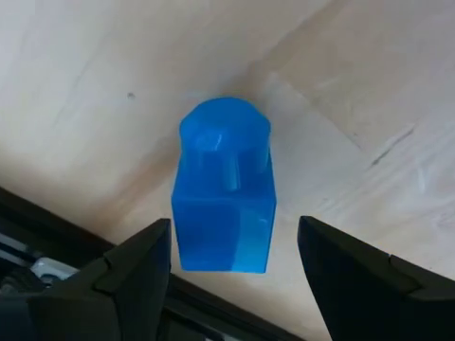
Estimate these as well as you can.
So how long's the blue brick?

5.9 cm

